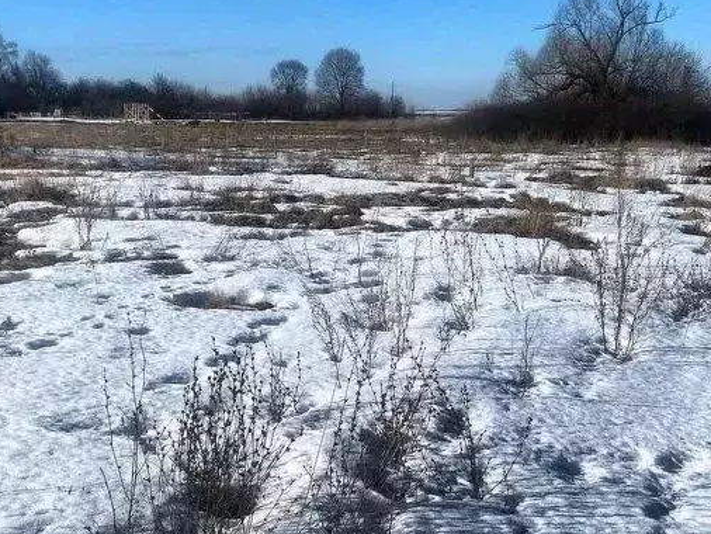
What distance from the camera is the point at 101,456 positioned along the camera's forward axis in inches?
159

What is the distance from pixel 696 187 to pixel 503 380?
14286 millimetres

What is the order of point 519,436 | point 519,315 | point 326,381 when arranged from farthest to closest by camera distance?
1. point 519,315
2. point 326,381
3. point 519,436

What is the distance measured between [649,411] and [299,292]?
11.8ft

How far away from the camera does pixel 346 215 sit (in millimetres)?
12842

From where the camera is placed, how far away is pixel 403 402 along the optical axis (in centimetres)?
432

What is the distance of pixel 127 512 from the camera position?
3562mm

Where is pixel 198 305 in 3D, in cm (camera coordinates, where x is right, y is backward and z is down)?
(-129, -736, 32)

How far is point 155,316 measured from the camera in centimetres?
674

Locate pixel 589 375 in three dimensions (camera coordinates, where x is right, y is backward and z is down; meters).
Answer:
(1.44, -5.50, 0.67)

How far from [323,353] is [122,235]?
5617 millimetres

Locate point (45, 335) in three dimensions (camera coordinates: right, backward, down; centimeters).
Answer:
(-212, -608, 47)

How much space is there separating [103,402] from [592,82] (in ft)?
158

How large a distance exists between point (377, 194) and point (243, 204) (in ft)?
9.41

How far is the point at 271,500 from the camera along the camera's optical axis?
3727 mm

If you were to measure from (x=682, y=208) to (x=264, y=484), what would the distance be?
1223cm

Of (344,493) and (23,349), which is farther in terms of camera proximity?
(23,349)

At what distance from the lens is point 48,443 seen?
163 inches

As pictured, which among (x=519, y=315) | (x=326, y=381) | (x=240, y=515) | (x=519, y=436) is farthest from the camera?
(x=519, y=315)

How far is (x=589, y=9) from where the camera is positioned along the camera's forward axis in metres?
50.4

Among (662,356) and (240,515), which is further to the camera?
(662,356)

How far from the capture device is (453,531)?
3.49 m
